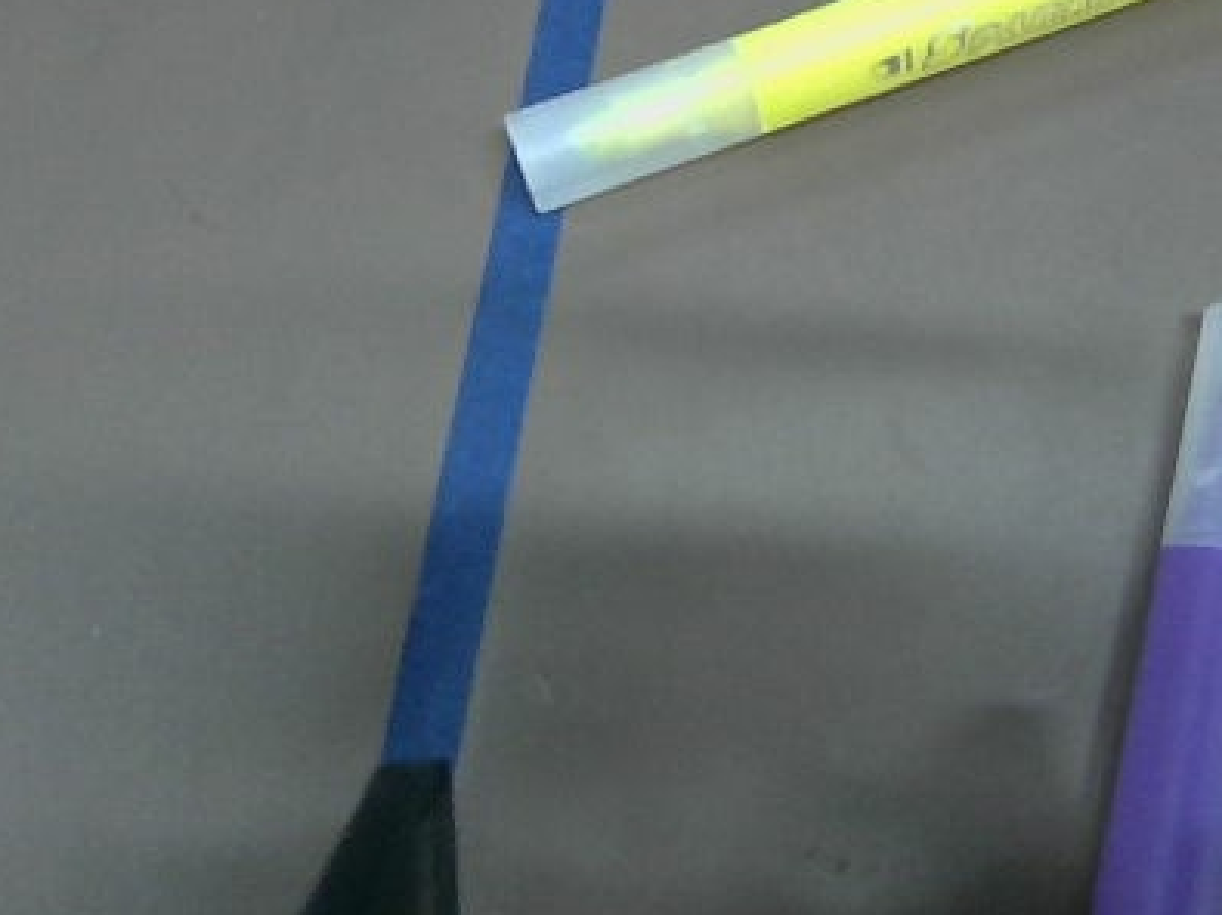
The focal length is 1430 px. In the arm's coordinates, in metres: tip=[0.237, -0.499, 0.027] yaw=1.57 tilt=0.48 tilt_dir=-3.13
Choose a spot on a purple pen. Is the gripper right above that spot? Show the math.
Purple pen: at (1177, 820)
Spot straight below the gripper: (835, 803)
Offset right in the image ≈ 0.041 m
Offset up in the image ≈ -0.003 m
Image right, in the arm's axes = (cos(yaw), sin(yaw)) = (cos(1.57), sin(1.57)) = (0.001, 1.000)
Image up, in the arm's axes = (-sin(yaw), cos(yaw)) = (-1.000, 0.001)
Move = offset right × image right + offset up × image up = 0.041 × (0.001, 1.000) + (-0.003) × (-1.000, 0.001) = (0.003, 0.041) m
Target = tip + move = (0.237, -0.499) + (0.003, 0.041) = (0.240, -0.458) m
Distance to move = √(0.003² + 0.041²) = 0.041 m
Lined up (within 0.02 m)? 0.041 ≥ 0.02, so no
